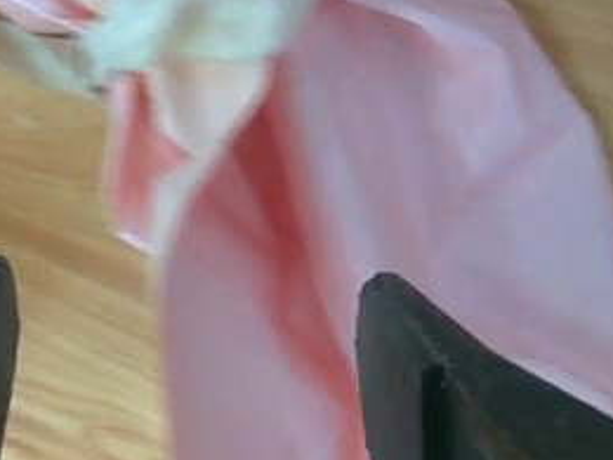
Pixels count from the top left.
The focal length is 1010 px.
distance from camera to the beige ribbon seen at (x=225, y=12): 7.3 inches.
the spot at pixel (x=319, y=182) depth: 8.8 inches.
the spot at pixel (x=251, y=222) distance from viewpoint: 8.9 inches.
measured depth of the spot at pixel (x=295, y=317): 9.4 inches.
